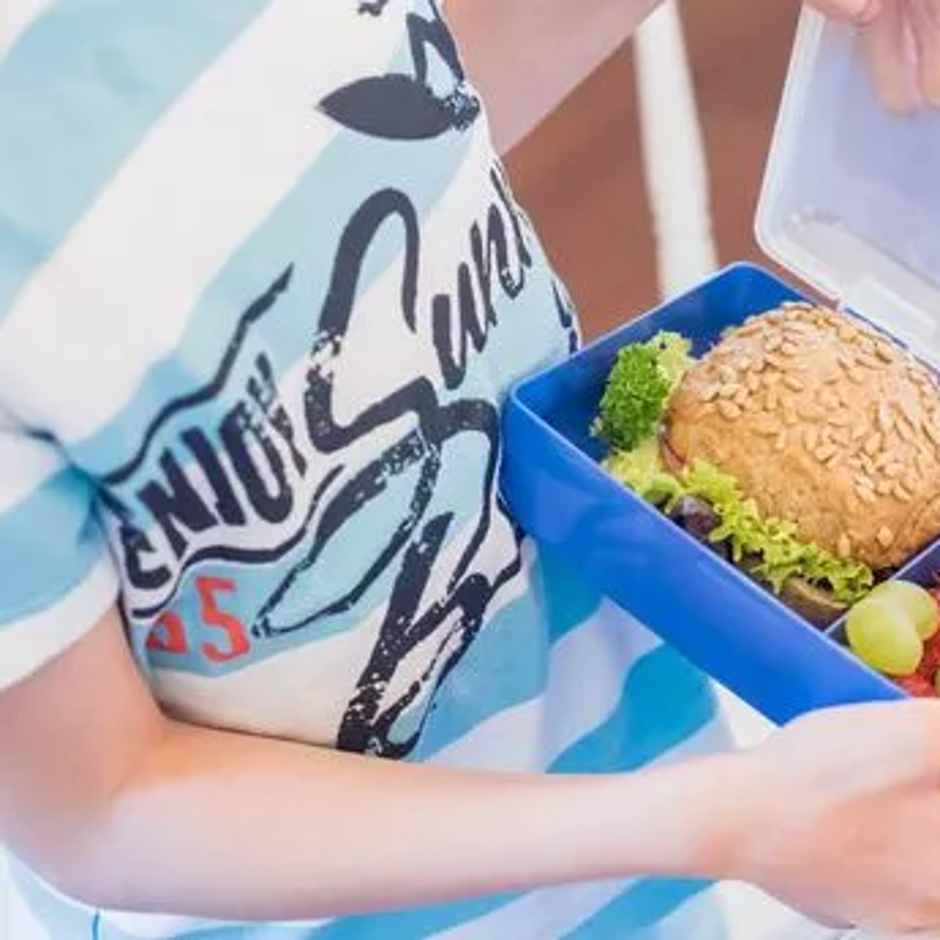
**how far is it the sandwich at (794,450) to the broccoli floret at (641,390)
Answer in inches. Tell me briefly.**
It comes to 1.8 in.

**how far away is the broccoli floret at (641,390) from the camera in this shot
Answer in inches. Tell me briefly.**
The depth is 30.9 in.

